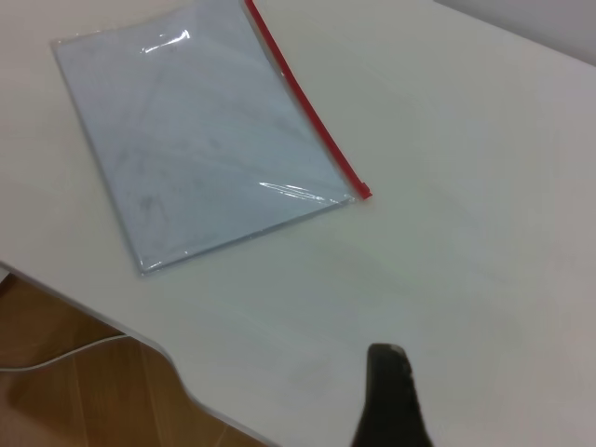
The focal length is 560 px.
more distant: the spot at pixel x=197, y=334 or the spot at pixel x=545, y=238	spot at pixel x=545, y=238
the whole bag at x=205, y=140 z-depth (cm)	58.6
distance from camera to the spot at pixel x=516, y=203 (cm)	58.7
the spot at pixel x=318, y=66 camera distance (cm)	66.1
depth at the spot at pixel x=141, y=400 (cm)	123.2
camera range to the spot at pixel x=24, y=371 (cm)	124.0
